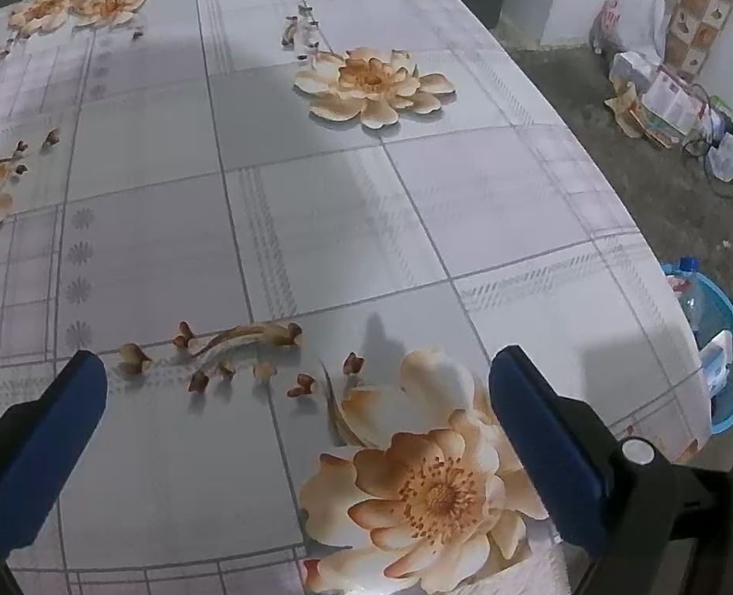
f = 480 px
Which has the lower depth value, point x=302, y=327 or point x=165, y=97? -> It's point x=302, y=327.
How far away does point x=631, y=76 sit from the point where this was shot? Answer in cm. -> I'd estimate 113.7 centimeters.
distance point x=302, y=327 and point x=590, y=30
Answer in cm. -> Approximately 156.7 centimeters.
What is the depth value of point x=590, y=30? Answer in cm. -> Estimated at 128.1 centimeters.
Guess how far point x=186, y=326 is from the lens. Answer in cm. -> It's 21.5 centimeters away.
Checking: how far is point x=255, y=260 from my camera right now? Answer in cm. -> Depth: 23.8 centimeters.
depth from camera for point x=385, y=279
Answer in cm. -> 24.1 centimeters, roughly.
